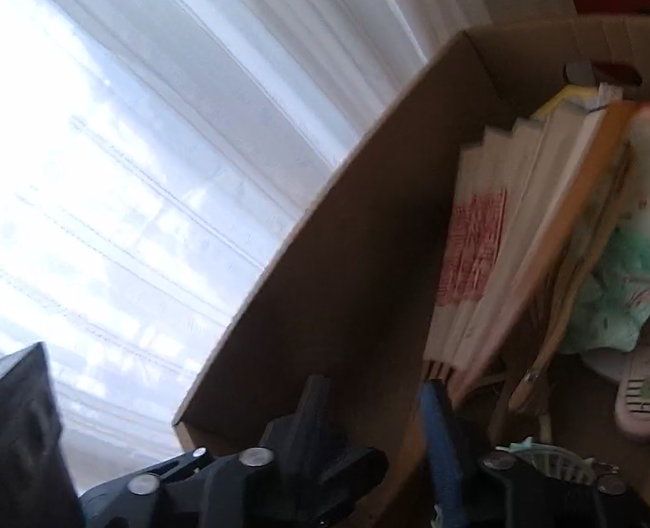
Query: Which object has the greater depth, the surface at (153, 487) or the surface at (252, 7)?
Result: The surface at (252, 7).
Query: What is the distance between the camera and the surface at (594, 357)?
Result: 15.7cm.
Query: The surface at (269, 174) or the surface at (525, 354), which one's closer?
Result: The surface at (525, 354).
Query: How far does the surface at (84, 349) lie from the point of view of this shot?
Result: 30.9cm.
